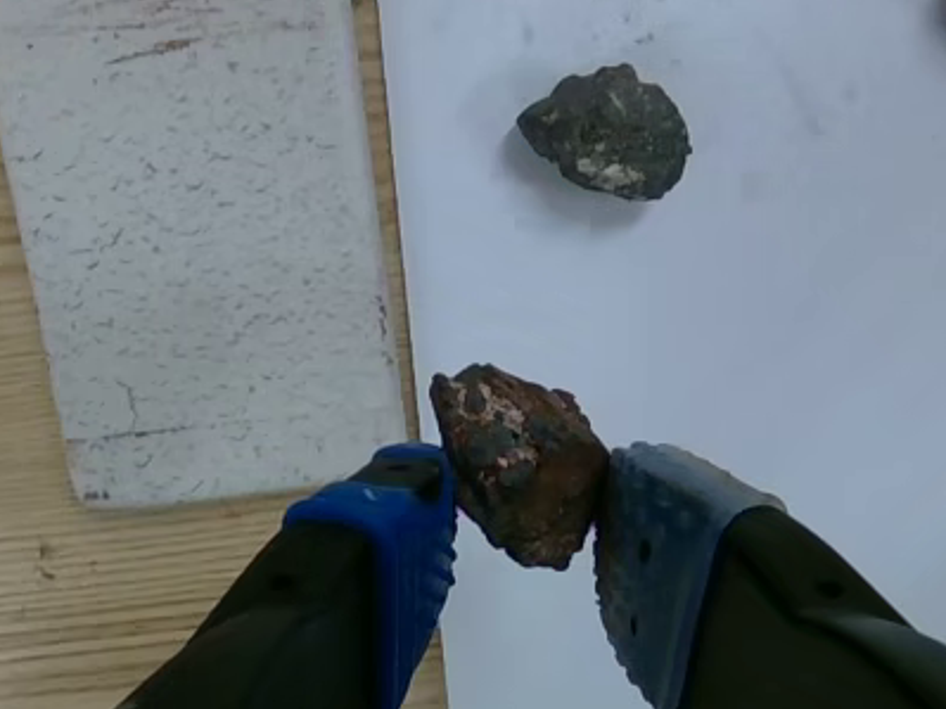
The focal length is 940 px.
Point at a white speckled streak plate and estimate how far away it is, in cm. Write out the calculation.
Location: (167, 48)
Edge pixels: (18, 216), (368, 171)
Size in the image = √((368 − 18)² + (216 − 171)²) = 353 px
Actual size ≈ 5.9 cm
Depth = focal length × actual size ÷ size in the image = 940 × 5.9 ÷ 353 = 15.7 cm
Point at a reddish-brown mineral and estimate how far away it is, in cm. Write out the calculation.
Location: (525, 451)
Edge pixels: (504, 374), (557, 568)
Size in the image = √((557 − 504)² + (568 − 374)²) = 201 px
Actual size ≈ 2.9 cm
Depth = focal length × actual size ÷ size in the image = 940 × 2.9 ÷ 201 = 13.6 cm
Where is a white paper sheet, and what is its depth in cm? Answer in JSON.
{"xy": [904, 304], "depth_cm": 18.1}
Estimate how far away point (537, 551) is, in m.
0.134
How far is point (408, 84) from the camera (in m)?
0.165
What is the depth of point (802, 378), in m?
0.184
